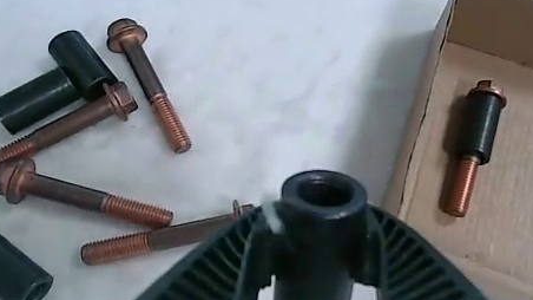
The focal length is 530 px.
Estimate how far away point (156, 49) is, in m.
0.278
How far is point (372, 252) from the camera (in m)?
0.118
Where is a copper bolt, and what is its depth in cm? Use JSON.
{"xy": [127, 36], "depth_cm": 26.8}
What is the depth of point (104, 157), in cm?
25.0
